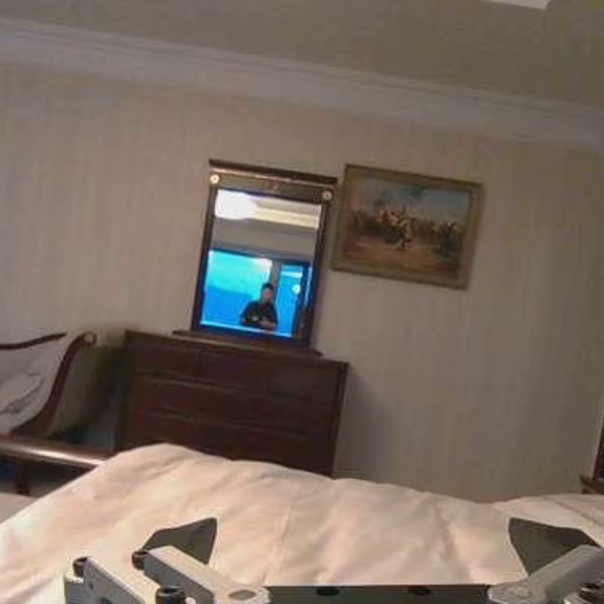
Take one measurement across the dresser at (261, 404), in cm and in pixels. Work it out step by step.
Actual span ≈ 109.4 cm
Edge pixels: (124, 388), (339, 414)
Span in the image = sqrt((339 - 124)^2 + (414 - 388)^2) = 217 px
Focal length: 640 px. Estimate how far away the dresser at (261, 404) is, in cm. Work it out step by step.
Depth = focal length * actual span / span in the image = 640 * 109.4 / 217 = 322.7 cm
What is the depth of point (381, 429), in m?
3.70
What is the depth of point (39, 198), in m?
3.60
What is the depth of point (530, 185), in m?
3.59
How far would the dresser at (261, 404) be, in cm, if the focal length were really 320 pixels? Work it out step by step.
Depth = focal length * actual span / span in the image = 320 * 109.4 / 217 = 161.3 cm
